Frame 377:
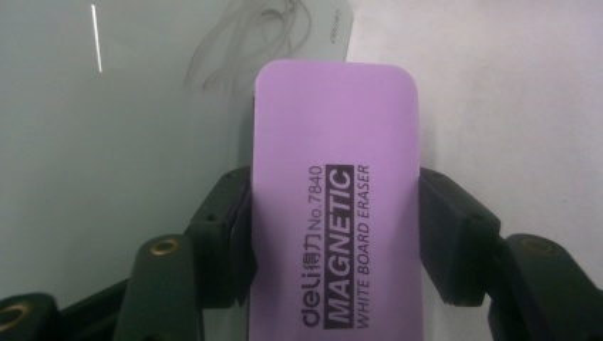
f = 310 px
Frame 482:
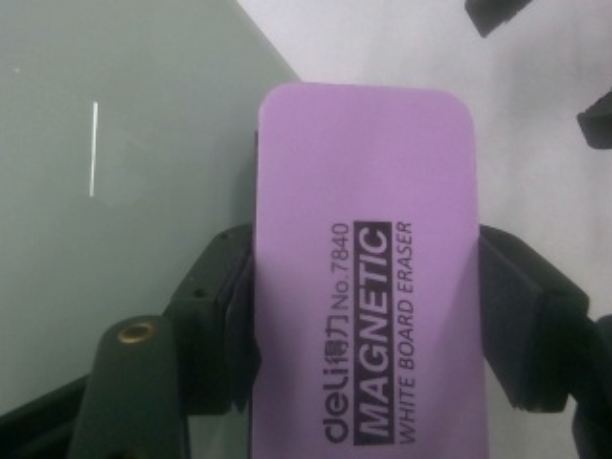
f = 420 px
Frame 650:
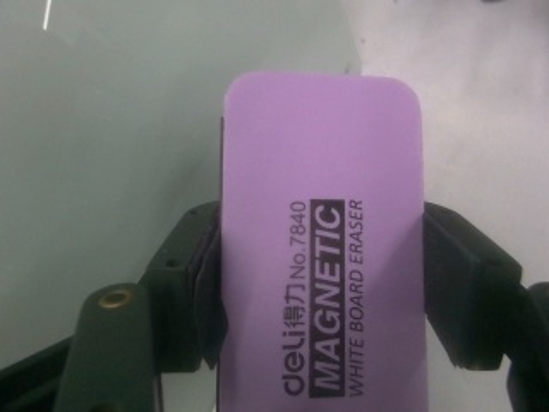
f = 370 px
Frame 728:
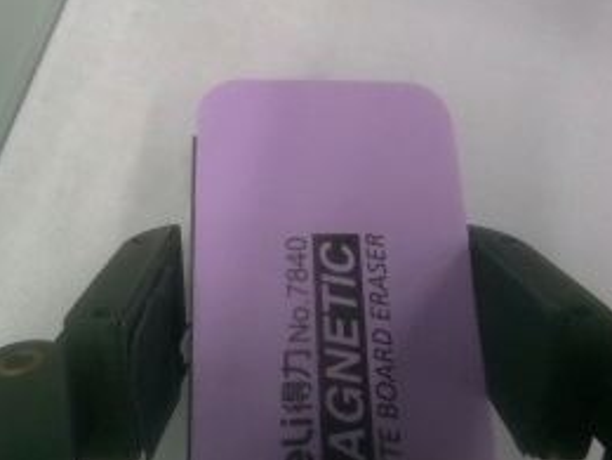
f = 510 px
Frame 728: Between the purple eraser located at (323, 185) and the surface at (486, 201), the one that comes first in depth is the purple eraser located at (323, 185).
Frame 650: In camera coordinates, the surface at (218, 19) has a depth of 13.3 cm.
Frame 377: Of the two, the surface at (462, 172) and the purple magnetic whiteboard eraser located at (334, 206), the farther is the surface at (462, 172).
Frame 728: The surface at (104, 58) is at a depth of 12.7 cm.
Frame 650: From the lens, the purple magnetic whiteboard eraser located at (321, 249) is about 7.8 cm away.
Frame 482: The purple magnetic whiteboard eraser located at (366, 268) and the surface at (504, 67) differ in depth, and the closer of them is the purple magnetic whiteboard eraser located at (366, 268).
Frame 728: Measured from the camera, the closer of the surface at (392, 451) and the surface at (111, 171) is the surface at (392, 451).
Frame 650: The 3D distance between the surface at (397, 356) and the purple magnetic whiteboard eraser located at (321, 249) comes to 2.7 cm.
